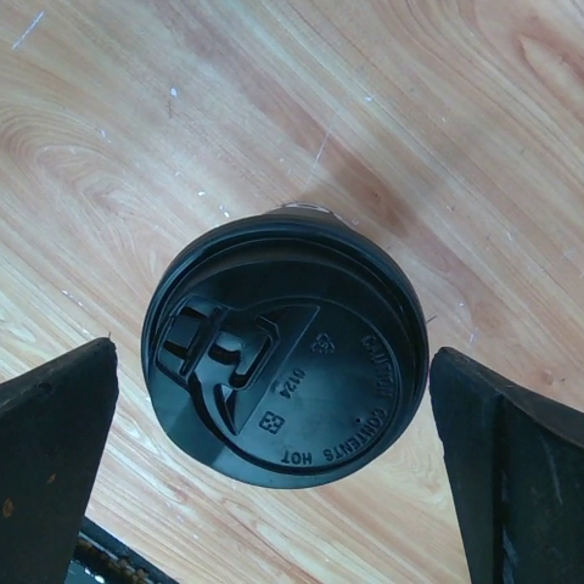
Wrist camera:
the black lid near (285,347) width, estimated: 0.082 meters
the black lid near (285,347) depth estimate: 0.141 meters
